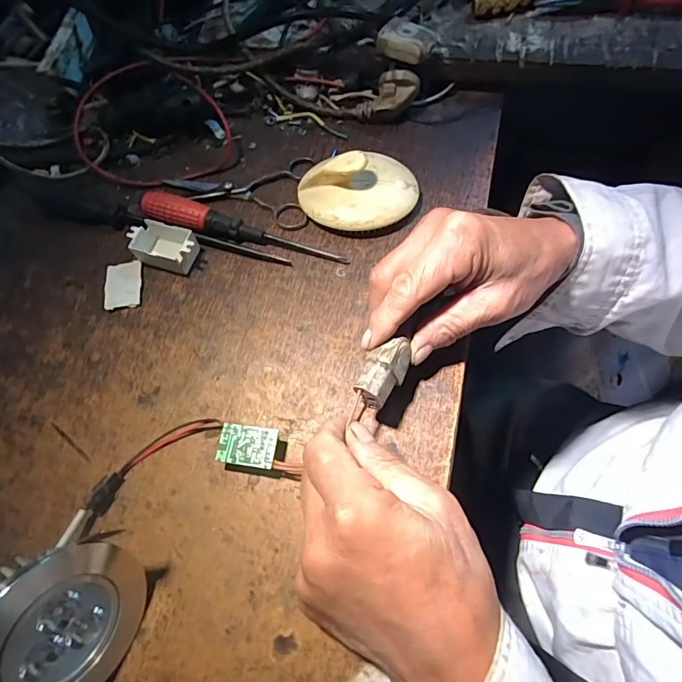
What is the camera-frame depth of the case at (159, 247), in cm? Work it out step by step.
Opposite edges: (129, 235), (197, 256)
True size across the view ≈ 5.4 cm
Size in pixels = √((197 - 129)² + (256 - 235)²) = 71 px
Focal length ≈ 450 px
Depth = focal length · true size / size in pixels = 450 · 5.4 / 71 = 34.2 cm
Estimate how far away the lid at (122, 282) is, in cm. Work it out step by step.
Opposite edges: (122, 263), (122, 308)
True size across the view ≈ 3.4 cm
Size in pixels = 308 - 263 = 45 px
Depth = focal length · true size / size in pixels = 450 · 3.4 / 45 = 34.0 cm
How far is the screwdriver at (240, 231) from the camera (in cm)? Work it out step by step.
Opposite edges: (140, 200), (348, 262)
True size across the view ≈ 16.7 cm
Size in pixels = √((348 - 140)² + (262 - 200)²) = 217 px
Depth = focal length · true size / size in pixels = 450 · 16.7 / 217 = 34.6 cm
